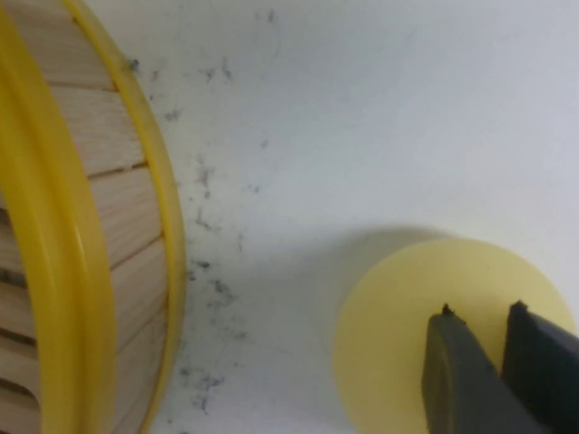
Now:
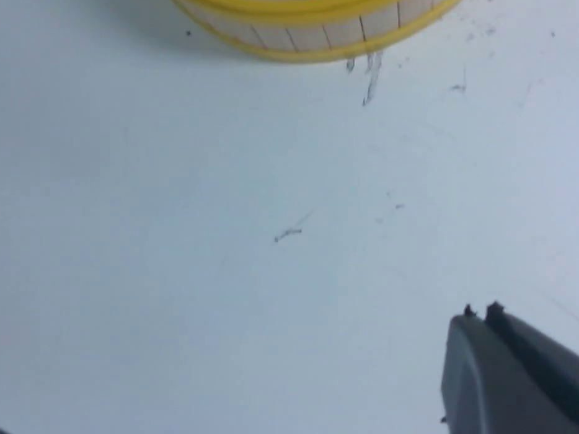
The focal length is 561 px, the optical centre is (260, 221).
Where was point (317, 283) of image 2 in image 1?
out of view
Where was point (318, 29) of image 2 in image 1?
out of view
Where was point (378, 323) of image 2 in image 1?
out of view
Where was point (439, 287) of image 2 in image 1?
out of view
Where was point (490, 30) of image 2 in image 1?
out of view
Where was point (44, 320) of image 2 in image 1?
out of view
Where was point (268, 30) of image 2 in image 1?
out of view
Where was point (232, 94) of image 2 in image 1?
out of view
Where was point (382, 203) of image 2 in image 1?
out of view
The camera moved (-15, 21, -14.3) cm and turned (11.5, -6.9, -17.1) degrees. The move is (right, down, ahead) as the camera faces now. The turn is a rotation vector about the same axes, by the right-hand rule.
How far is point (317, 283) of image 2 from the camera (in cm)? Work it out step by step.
Same point in image 1: out of view, so can't triangulate
Depth ≈ 31.1 cm
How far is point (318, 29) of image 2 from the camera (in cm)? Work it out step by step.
Same point in image 1: out of view, so can't triangulate
Depth ≈ 27.4 cm
